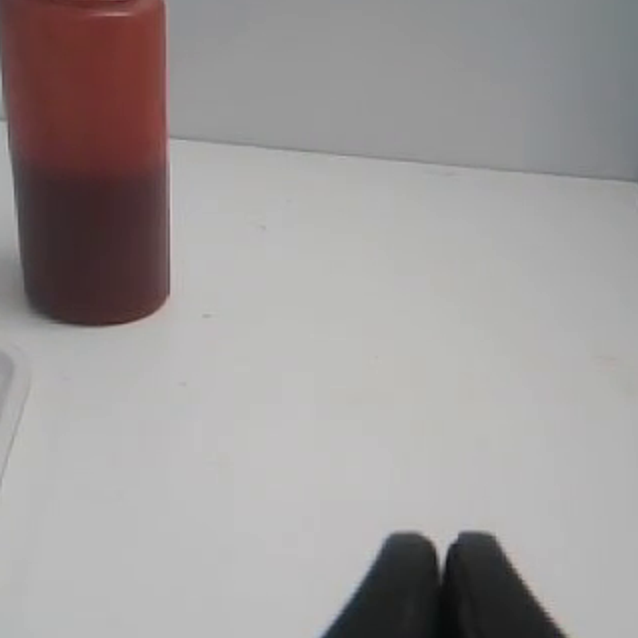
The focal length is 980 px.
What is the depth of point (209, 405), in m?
0.436
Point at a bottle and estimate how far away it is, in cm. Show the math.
Position in the image: (77, 9)
Edge pixels: (9, 133), (167, 130)
Size in pixels = √((167 − 9)² + (133 − 130)²) = 158 px
Real size ≈ 6.7 cm
Distance = focal length × real size ÷ size in pixels = 980 × 6.7 ÷ 158 = 41.6 cm
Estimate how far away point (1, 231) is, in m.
0.543
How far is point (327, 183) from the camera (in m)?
0.659
